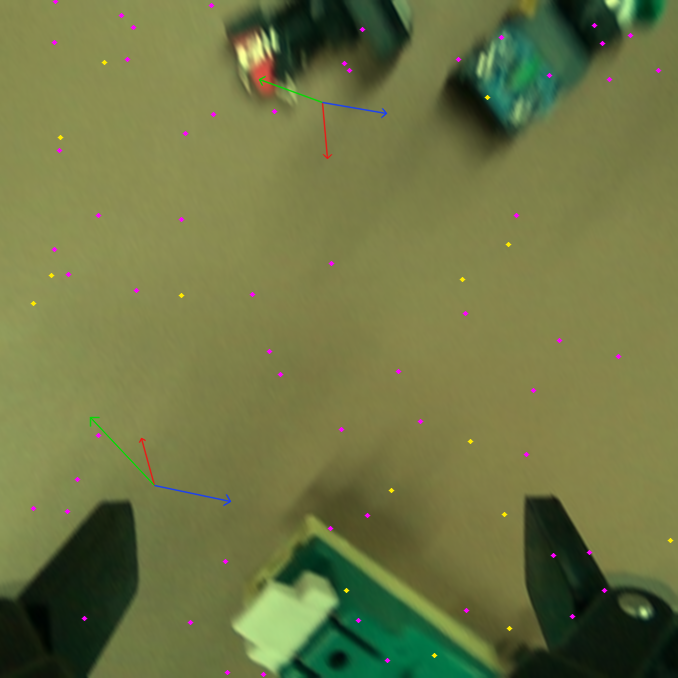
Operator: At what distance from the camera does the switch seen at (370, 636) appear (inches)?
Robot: 10.0 in.
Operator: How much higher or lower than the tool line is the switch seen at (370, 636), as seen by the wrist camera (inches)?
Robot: Down 3.6 in.
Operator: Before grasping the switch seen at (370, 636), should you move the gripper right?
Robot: Yes.
